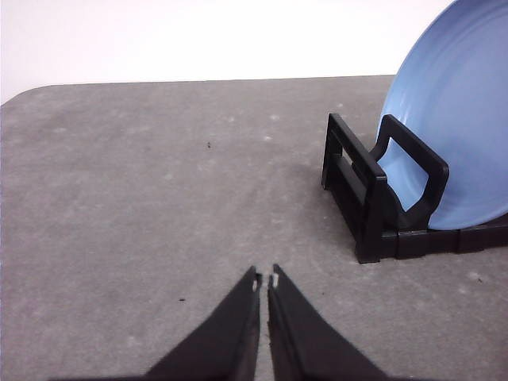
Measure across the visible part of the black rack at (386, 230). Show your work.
Real span: about 10.5 cm
Edges: (407, 128), (420, 256)
Apparent span = sqrt((420 - 407)^2 + (256 - 128)^2) = 129 px
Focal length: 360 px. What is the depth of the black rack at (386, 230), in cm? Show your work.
Distance from the camera = focal length * real span / apparent span = 360 * 10.5 / 129 = 29.3 cm
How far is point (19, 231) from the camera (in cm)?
32.2
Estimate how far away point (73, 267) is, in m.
0.285
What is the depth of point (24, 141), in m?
0.478
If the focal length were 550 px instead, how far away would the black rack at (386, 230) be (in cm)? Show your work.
Distance from the camera = focal length * real span / apparent span = 550 * 10.5 / 129 = 44.8 cm
